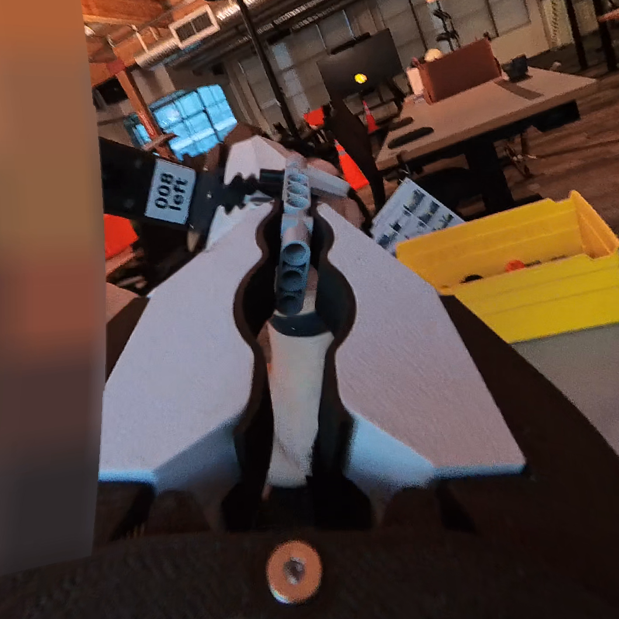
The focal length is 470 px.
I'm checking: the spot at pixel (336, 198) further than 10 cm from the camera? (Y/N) Y
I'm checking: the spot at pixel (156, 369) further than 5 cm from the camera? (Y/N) Y
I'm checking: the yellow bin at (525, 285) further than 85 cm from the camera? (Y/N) N
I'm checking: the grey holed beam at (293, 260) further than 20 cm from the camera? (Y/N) N
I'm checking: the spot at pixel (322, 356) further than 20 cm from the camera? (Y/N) Y
